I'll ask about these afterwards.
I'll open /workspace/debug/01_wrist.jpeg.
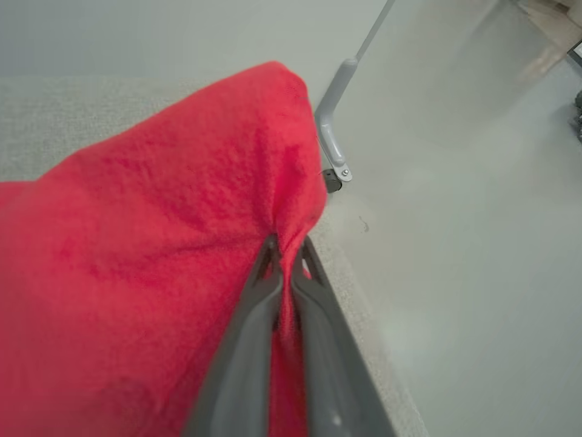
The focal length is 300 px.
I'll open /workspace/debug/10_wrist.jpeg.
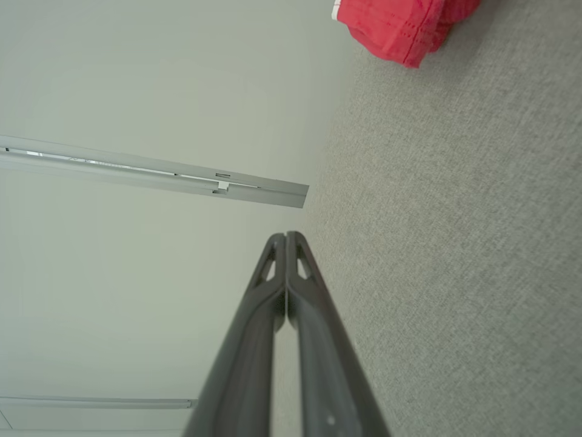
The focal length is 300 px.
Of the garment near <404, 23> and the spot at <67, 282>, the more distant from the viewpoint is the spot at <67, 282>.
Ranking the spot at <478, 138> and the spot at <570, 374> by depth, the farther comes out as the spot at <478, 138>.
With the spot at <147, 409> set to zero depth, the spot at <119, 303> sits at -33 cm.
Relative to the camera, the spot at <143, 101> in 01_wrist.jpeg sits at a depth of 24 cm.
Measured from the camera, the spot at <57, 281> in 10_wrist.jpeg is 78 cm away.
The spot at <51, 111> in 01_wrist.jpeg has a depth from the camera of 20 cm.
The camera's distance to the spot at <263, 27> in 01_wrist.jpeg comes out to 51 cm.
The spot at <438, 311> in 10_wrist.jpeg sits 17 cm from the camera.
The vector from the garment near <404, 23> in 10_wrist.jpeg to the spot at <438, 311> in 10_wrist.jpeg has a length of 16 cm.
